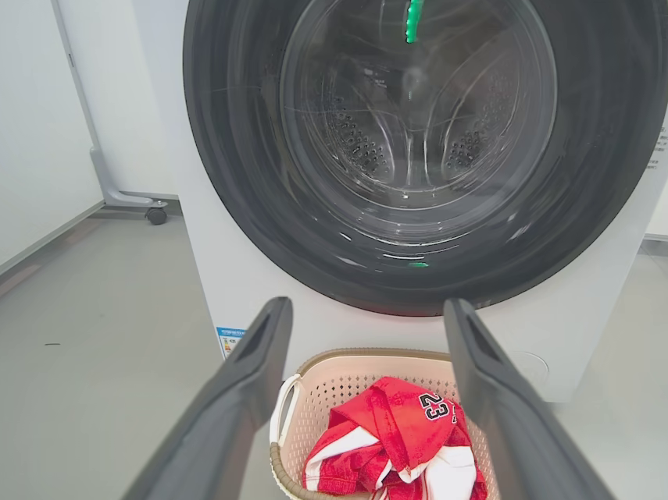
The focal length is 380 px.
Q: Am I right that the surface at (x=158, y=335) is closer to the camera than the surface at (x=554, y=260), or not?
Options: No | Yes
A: No
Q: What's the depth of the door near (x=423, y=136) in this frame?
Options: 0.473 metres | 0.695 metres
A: 0.473 metres
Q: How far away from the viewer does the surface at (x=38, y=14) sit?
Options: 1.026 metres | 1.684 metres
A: 1.026 metres
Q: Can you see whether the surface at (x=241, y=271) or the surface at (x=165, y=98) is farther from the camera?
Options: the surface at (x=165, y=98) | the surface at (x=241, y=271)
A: the surface at (x=241, y=271)
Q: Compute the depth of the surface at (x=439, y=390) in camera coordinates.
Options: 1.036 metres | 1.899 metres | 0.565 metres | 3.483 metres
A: 0.565 metres
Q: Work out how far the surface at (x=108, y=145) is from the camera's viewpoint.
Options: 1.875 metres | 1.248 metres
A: 1.248 metres
